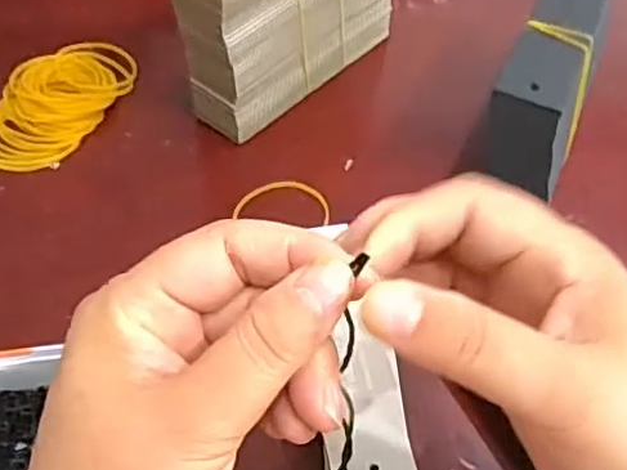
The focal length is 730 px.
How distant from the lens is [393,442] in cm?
27.5

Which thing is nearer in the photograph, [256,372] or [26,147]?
[256,372]

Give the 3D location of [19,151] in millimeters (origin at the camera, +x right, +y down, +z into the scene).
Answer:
(-149, -41, 395)

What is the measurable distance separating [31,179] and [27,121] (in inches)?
1.39

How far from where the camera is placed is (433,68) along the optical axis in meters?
0.443

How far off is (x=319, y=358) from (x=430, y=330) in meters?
0.031

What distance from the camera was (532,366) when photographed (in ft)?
0.569

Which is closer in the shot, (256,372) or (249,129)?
(256,372)

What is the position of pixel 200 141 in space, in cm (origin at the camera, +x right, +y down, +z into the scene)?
(-5.9, -4.8, 40.3)

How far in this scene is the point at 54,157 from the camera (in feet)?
1.291

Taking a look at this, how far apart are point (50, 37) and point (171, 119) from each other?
0.112m

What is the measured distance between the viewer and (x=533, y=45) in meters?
0.342

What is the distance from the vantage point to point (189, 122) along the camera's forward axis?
411 mm

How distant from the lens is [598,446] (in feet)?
0.557

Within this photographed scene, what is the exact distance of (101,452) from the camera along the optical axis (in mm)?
173

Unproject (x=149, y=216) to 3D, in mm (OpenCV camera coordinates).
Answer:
(-80, -8, 373)

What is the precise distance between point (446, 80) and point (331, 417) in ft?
0.945

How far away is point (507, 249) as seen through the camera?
0.204 meters

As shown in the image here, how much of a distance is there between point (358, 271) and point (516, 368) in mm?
47

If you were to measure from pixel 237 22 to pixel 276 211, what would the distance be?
3.52 inches
